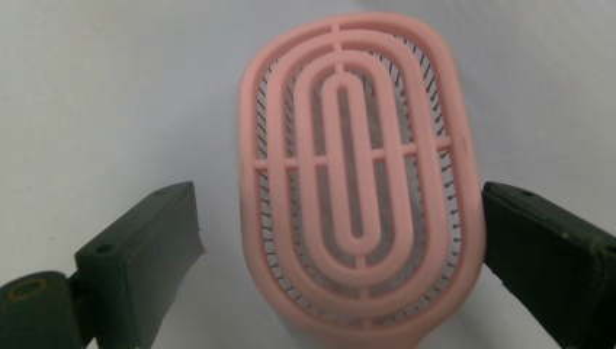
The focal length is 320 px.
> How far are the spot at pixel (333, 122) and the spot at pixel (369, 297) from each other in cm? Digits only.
5.7
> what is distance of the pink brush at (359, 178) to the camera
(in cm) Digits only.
10.1
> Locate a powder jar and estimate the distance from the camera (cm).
not in this picture
